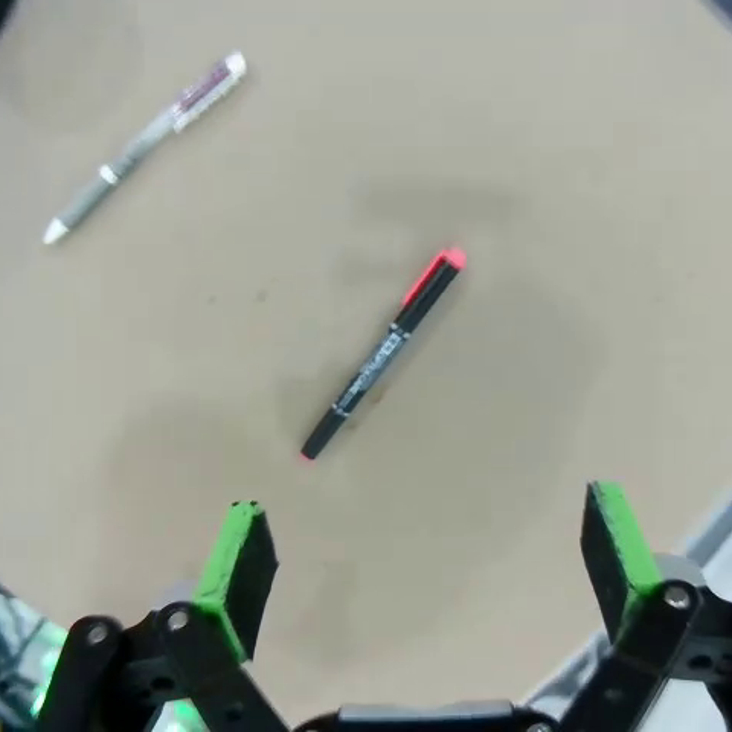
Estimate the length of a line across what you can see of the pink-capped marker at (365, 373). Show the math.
Actual size: about 13.4 cm
Edges: (303, 456), (458, 250)
Size in the image = sqrt((458 - 303)^2 + (456 - 250)^2) = 258 px
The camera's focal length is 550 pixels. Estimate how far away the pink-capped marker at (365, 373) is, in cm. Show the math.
Distance = focal length * actual size / size in the image = 550 * 13.4 / 258 = 28.6 cm
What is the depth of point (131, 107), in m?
0.240
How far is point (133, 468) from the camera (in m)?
0.288
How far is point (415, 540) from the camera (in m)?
0.314
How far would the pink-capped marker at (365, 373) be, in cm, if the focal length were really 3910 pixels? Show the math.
Distance = focal length * actual size / size in the image = 3910 * 13.4 / 258 = 203.1 cm
